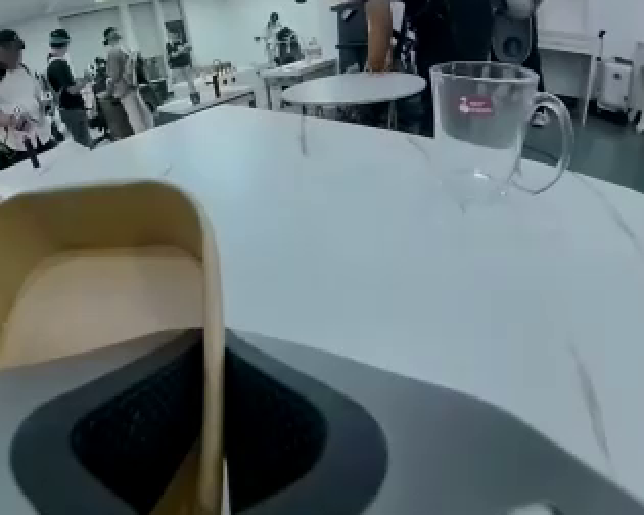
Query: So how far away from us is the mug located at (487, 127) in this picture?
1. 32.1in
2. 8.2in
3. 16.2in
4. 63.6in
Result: 2
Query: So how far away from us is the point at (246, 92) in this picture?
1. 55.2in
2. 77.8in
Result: 2
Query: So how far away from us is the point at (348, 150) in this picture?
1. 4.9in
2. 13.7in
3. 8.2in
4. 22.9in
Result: 2
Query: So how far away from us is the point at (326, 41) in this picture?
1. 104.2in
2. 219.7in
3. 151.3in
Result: 1
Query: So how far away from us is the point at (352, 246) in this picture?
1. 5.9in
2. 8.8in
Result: 2
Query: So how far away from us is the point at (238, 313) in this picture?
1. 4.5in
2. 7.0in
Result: 2
